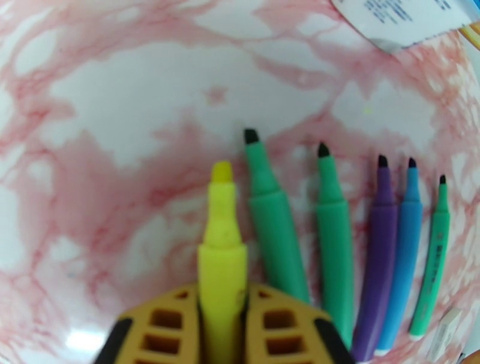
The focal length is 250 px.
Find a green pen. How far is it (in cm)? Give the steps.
Location: (270, 211)
Endpoints: (253, 221), (291, 212)
Apparent size = sqrt((291 - 253)**2 + (221 - 212)**2) = 39 px
Actual size ~ 1.5 cm
Depth = focal length * actual size / apparent size = 250 * 1.5 / 39 = 9.6 cm
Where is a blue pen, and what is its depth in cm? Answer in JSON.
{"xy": [410, 208], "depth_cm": 10.6}
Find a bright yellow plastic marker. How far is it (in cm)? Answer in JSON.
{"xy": [222, 252], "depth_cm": 7.1}
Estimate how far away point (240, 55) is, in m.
0.108
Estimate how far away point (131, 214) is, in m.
0.093
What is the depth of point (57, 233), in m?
0.086
